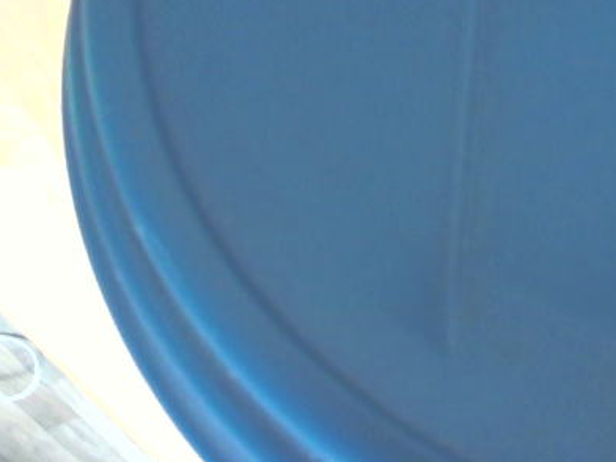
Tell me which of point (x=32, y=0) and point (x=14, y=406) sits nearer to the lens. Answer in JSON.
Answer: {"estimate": "point (x=32, y=0)"}
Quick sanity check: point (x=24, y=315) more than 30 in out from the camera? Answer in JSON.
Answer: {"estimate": false}
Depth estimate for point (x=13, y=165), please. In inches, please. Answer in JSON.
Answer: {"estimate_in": 14.8}
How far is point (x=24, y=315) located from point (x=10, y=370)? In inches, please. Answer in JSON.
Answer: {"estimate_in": 54.8}
